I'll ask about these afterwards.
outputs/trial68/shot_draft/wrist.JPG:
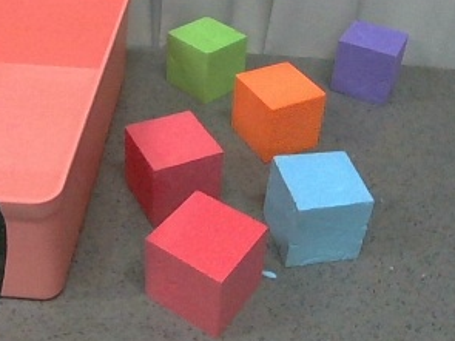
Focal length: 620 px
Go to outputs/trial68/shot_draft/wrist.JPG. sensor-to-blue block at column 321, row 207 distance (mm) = 436
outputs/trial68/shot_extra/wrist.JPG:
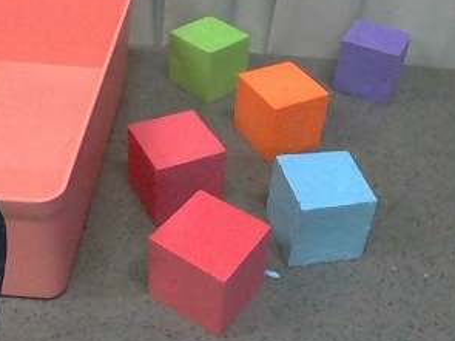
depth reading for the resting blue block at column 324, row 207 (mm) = 436
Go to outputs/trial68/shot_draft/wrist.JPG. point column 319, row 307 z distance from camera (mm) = 446
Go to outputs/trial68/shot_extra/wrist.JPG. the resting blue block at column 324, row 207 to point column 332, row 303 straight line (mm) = 69
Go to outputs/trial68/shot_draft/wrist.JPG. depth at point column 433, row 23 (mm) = 699
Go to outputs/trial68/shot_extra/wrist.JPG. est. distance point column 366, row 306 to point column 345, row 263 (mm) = 41
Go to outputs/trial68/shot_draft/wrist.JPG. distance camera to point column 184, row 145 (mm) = 479
